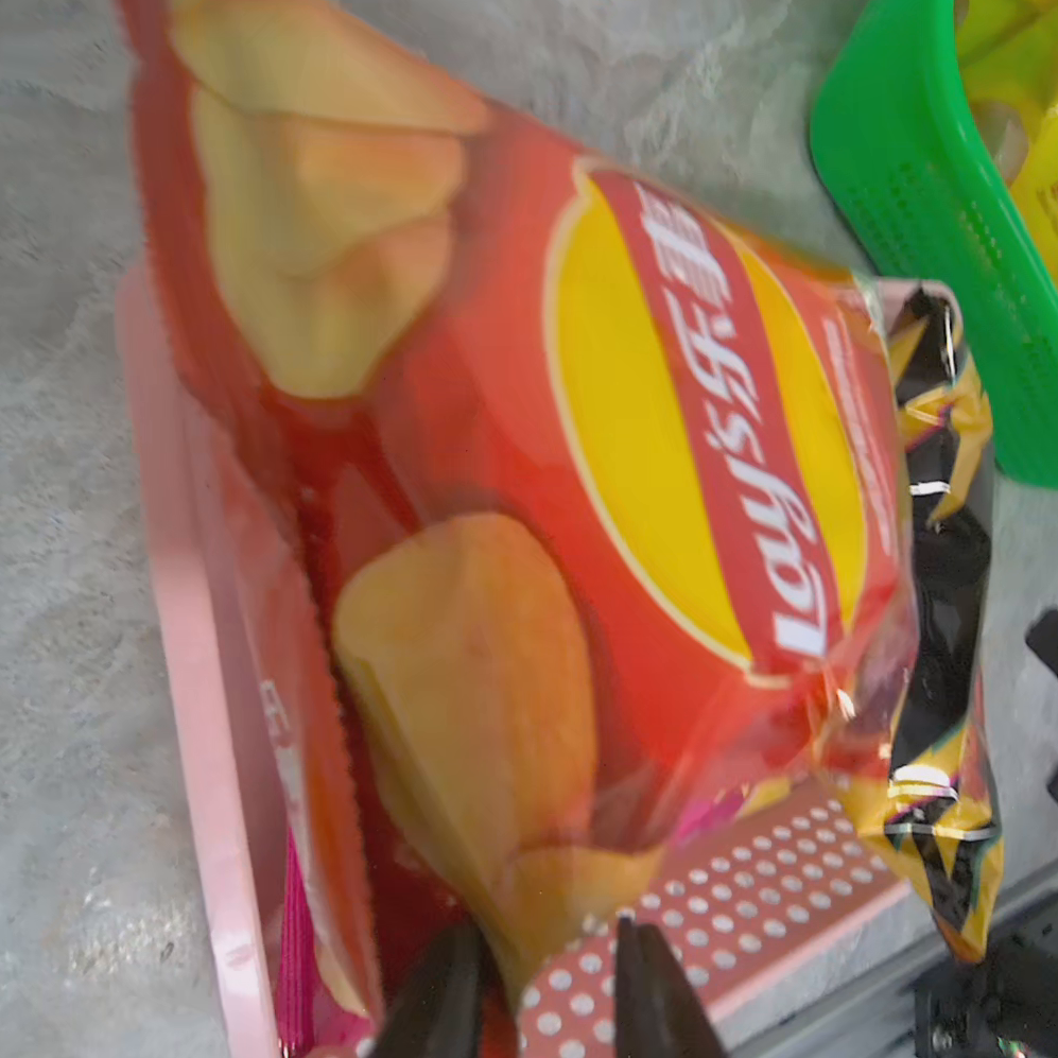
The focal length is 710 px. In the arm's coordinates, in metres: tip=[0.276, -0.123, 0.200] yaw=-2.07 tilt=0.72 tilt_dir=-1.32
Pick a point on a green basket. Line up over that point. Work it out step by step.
Green basket: at (903, 160)
Spot straight below the gripper: (271, 691)
Error right in the picture ≈ 0.269 m
Error up in the picture ≈ 0.216 m
Picture right, in the arm's axes = (cos(yaw), sin(yaw)) = (cos(-2.07), sin(-2.07)) = (-0.479, -0.878)
Picture up, in the arm's axes = (-sin(yaw), cos(yaw)) = (0.878, -0.479)
Move = error right * picture right + error up * picture up = 0.269 * (-0.479, -0.878) + 0.216 * (0.878, -0.479) = (0.061, -0.340) m
Goal = tip + move = (0.276, -0.123) + (0.061, -0.340) = (0.337, -0.463) m
Distance to move = sqrt(0.061^2 + (-0.340)^2) = 0.345 m
Lined up before the move (within 0.02 m)? 0.345 >= 0.02, so no
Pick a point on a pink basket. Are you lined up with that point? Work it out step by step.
Pink basket: at (776, 881)
Spot straight below the gripper: (271, 691)
Error right in the picture ≈ 0.196 m
Error up in the picture ≈ -0.089 m
Picture right, in the arm's axes = (cos(yaw), sin(yaw)) = (cos(-2.07), sin(-2.07)) = (-0.479, -0.878)
Picture up, in the arm's axes = (-sin(yaw), cos(yaw)) = (0.878, -0.479)
Move = error right * picture right + error up * picture up = 0.196 * (-0.479, -0.878) + (-0.089) * (0.878, -0.479) = (-0.172, -0.129) m
Goal = tip + move = (0.276, -0.123) + (-0.172, -0.129) = (0.104, -0.252) m
Distance to move = sqrt((-0.172)^2 + (-0.129)^2) = 0.215 m
Lined up (within 0.02 m)? 0.215 >= 0.02, so no
